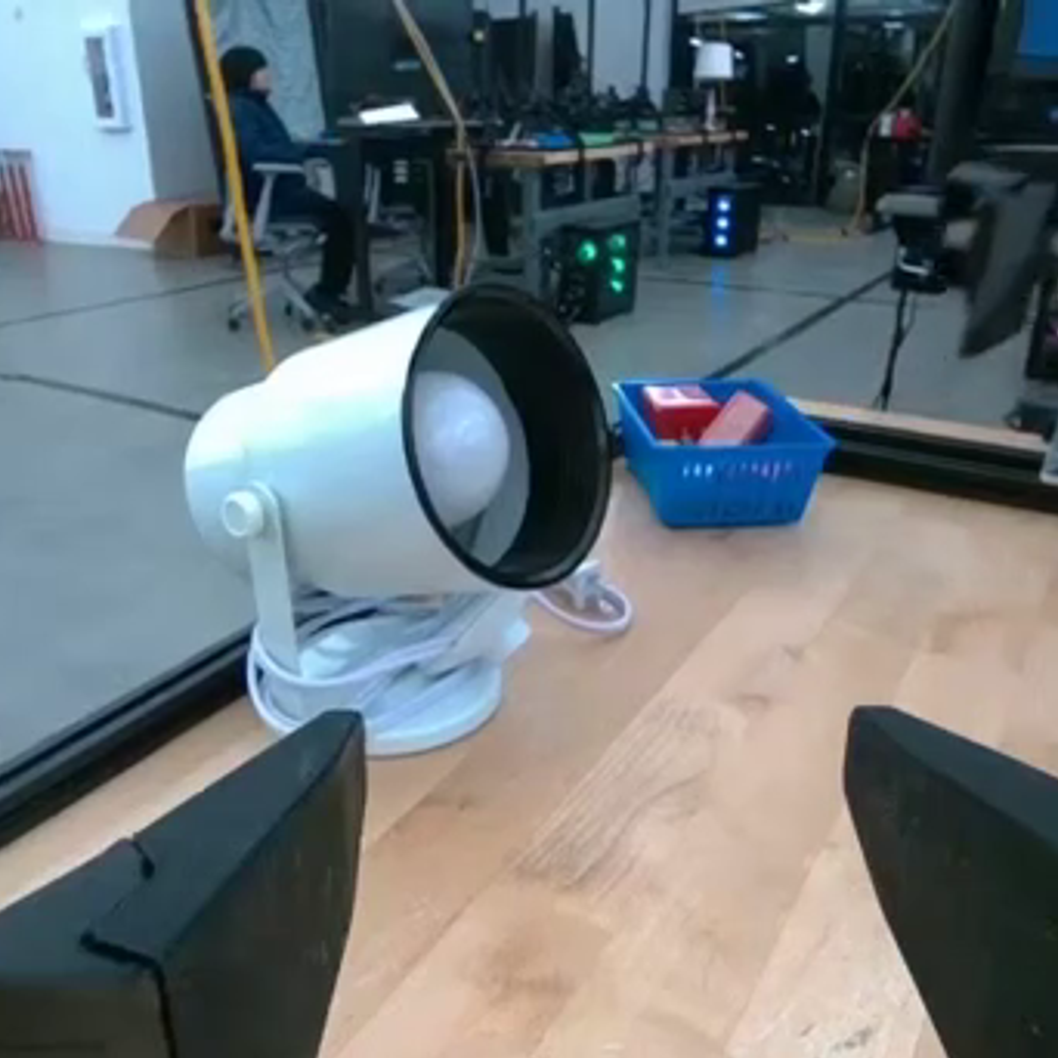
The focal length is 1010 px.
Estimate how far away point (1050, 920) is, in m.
0.07
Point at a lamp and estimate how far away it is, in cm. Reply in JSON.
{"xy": [394, 468], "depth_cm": 32.3}
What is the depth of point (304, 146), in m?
4.37
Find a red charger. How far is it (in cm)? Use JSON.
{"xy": [682, 406], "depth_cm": 68.7}
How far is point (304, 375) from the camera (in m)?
0.35
